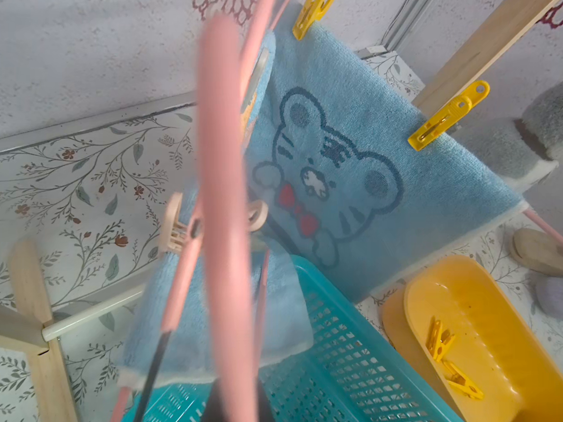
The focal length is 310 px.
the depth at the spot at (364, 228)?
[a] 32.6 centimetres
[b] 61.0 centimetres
[a] 32.6 centimetres
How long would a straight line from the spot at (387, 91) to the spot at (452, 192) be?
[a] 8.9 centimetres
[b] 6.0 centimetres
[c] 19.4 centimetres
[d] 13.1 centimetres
[a] 8.9 centimetres
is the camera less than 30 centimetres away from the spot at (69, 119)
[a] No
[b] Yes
[a] No
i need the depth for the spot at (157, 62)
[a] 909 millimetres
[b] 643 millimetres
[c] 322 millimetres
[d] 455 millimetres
[d] 455 millimetres
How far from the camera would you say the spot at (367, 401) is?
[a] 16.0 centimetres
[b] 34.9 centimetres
[b] 34.9 centimetres
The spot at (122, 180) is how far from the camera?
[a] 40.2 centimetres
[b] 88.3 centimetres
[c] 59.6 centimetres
[a] 40.2 centimetres
